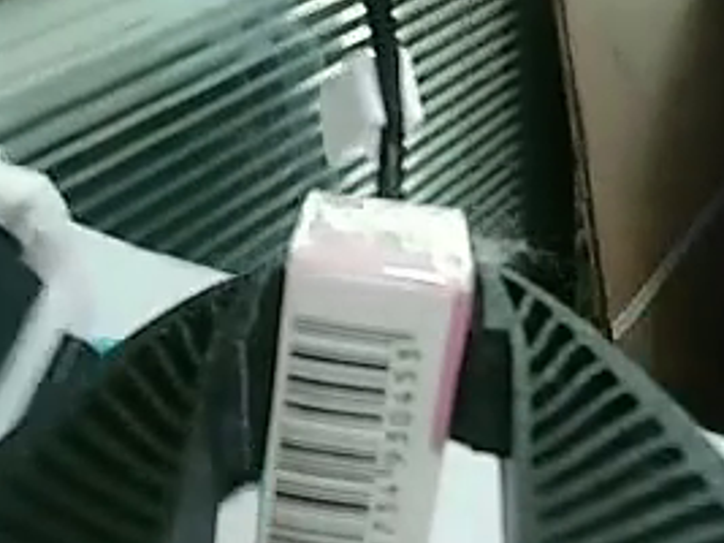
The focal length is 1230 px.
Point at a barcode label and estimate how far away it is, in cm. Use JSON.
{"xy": [326, 468], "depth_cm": 12.6}
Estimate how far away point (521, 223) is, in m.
1.185
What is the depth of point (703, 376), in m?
1.385
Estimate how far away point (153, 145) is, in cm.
84.7
